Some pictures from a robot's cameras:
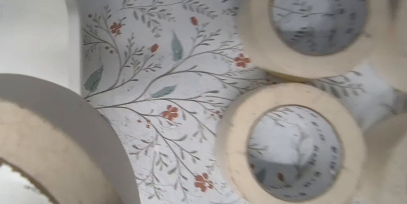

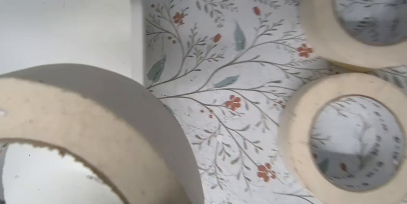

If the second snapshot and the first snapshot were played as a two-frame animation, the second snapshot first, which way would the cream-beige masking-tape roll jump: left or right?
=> Left
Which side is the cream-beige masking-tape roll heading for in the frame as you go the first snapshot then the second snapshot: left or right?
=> Right
